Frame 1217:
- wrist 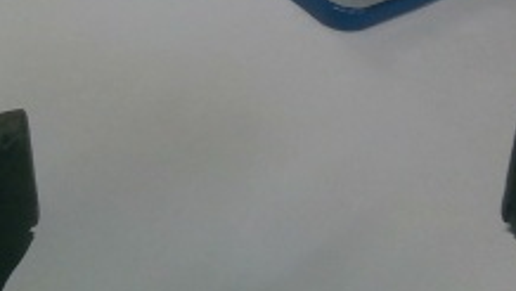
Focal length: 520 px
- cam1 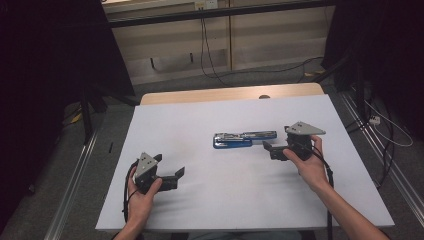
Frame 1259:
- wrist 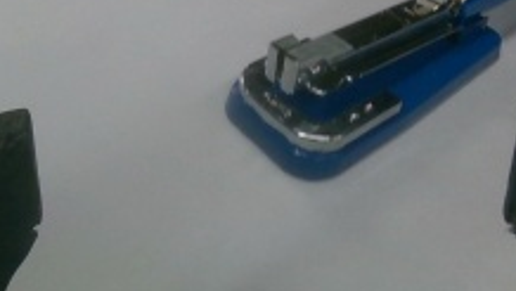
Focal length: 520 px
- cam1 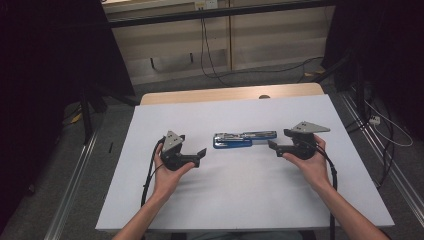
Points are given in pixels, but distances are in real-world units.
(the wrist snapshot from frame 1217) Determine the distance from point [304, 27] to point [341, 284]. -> About 0.133 m
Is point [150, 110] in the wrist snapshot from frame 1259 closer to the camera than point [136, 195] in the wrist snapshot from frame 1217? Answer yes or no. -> No
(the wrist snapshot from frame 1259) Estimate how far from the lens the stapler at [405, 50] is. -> About 0.212 m
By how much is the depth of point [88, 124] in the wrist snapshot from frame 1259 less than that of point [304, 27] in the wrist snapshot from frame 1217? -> 0.045 m
